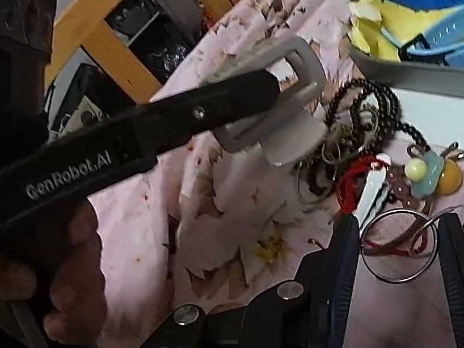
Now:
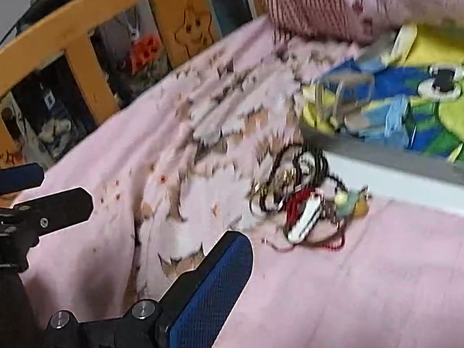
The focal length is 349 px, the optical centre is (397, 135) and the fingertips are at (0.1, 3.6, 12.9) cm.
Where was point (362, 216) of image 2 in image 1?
[454, 193]
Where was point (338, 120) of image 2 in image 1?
[406, 37]
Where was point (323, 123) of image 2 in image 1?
[384, 46]
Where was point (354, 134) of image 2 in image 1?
[432, 57]
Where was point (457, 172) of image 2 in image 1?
out of view
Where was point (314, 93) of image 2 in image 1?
[367, 7]
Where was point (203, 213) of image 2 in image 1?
[242, 203]
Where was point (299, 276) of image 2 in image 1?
[365, 303]
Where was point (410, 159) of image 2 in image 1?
out of view
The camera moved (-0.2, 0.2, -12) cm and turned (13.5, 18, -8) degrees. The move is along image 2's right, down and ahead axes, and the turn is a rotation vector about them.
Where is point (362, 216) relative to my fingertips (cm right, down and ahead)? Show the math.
In image 1: (454, 193)
Lens distortion: small
With the camera's turn undone = (454, 193) rotated by (-13.5, -18, 8) degrees = (328, 283)
Disparity in y = 283 − 216 = 67 px
Pixels from centre = 283 − 135 = 148 px
Depth = (focal length × move down − pixels from centre × move ahead) ÷ disparity = (349 × 0.2 − 148 × (-12)) ÷ 67 = (69.8 − (-1776)) ÷ 67 = 1845.8 ÷ 67 = 27.5 cm
Right of the camera = (x − centre x) × depth ÷ focal length = (362 − 397) × 27.5 ÷ 349 = -2.8 cm
Down from the camera = (y − centre y) × depth ÷ focal length = (216 − 135) × 27.5 ÷ 349 = 6.4 cm
Offset = (right, down, depth) − fingertips = (-2.8, 6.4, 27.5) − (0.1, 3.6, 12.9) = (-2.9, 2.8, 14.6) cm
Between the fingers? no
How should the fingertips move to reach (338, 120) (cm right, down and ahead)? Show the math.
In image 1: (406, 37)
Lens distortion: small
With the camera's turn undone = (406, 37) rotated by (-13.5, -18, 8) degrees = (303, 115)
Disparity in x = 303 − 338 = -35 px
Pixels from centre = 303 − 397 = -94 px
Depth = (focal length × move right − pixels from centre × move ahead) ÷ disparity = (349 × (-0.2) − (-94) × (-12)) ÷ (-35) = (-69.8 − 1128) ÷ (-35) = -1197.8 ÷ (-35) = 34.2 cm
Right of the camera = (x − centre x) × depth ÷ focal length = (338 − 397) × 34.2 ÷ 349 = -5.8 cm
Down from the camera = (y − centre y) × depth ÷ focal length = (120 − 135) × 34.2 ÷ 349 = -1.5 cm
Offset = (right, down, depth) − fingertips = (-5.8, -1.5, 34.2) − (0.1, 3.6, 12.9) = (-5.9, -5.1, 21.3) cm
Between the fingers? no
